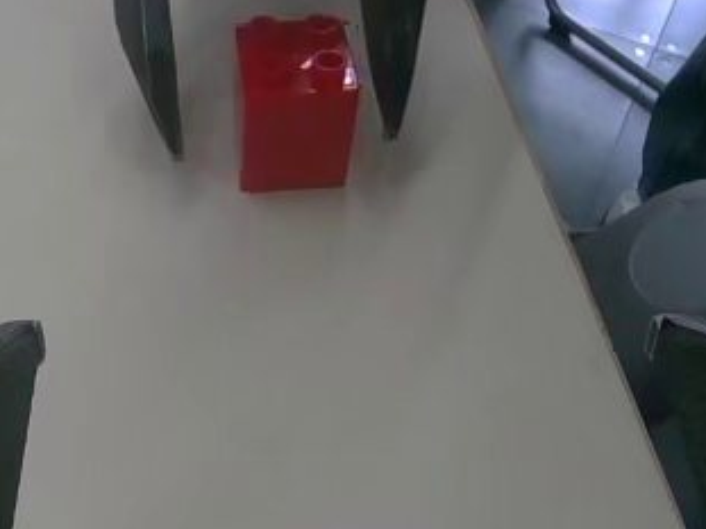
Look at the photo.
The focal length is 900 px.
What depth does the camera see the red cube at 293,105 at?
~23.7 centimetres
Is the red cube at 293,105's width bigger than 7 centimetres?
no
